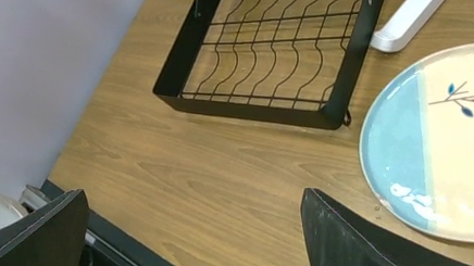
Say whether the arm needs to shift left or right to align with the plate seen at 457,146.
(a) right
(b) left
(a)
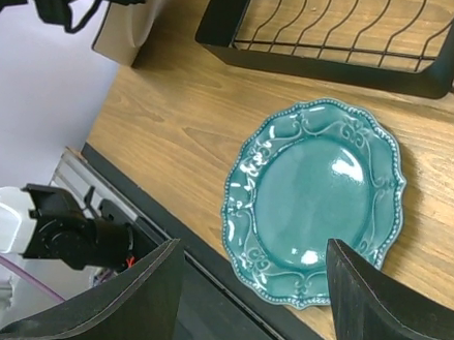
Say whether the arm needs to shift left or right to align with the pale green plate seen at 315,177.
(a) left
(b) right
(b)
